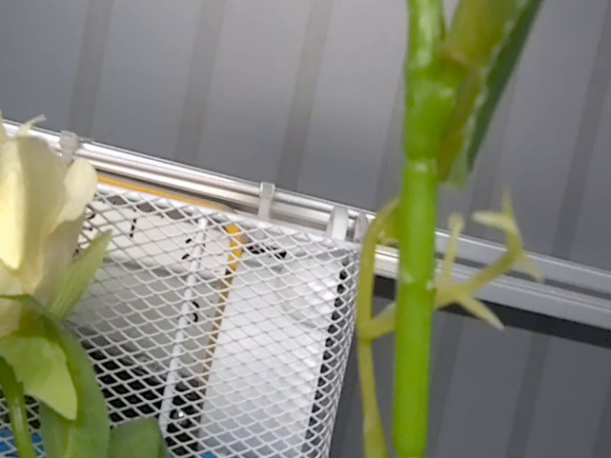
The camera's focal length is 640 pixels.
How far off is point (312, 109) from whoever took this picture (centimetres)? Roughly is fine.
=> 37
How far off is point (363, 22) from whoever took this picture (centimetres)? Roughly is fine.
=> 37
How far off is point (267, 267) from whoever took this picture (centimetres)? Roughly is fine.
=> 26
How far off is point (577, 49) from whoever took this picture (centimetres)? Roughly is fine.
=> 36
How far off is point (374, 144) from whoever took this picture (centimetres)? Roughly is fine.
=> 37
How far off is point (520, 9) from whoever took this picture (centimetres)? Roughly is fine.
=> 8
